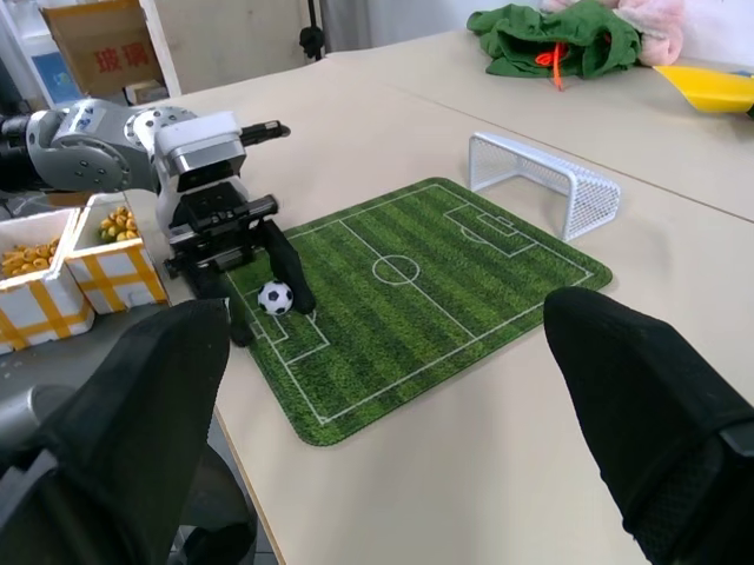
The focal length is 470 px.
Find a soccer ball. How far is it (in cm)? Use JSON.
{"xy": [276, 297], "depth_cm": 31.2}
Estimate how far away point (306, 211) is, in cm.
42.8
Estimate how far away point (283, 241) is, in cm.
32.5
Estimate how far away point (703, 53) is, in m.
0.710
